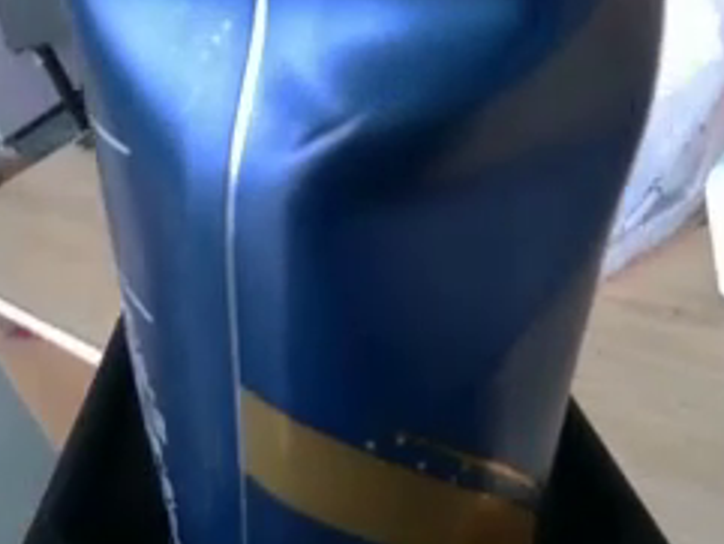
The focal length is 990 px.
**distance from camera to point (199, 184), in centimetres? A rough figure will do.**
5 centimetres

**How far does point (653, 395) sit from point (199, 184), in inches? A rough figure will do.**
14 inches

